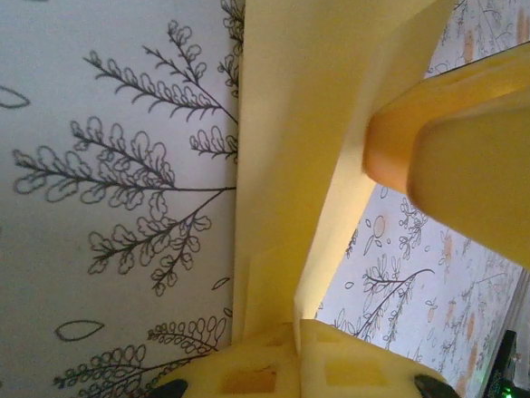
fingertips → the pale yellow paper @ 329,56 - 7.4 cm
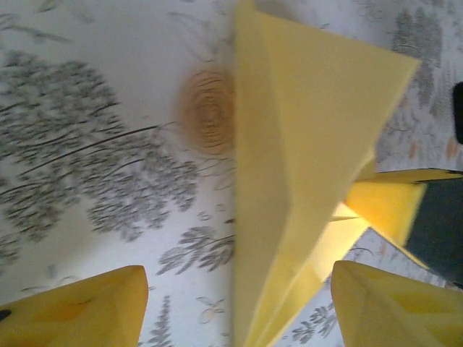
fingertips → the paper @ 311,105 - 6.9 cm
